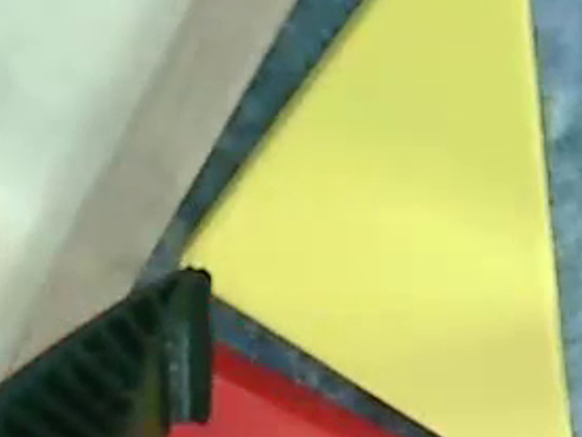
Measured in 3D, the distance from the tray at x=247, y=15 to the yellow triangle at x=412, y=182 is 3.0cm.
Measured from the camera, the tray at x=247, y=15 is 11.0cm away.
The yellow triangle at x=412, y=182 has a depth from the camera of 12.1cm.
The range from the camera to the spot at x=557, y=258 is 13.5cm.
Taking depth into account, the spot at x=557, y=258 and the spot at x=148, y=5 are 6.7cm apart.
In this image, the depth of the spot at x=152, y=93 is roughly 11.6cm.
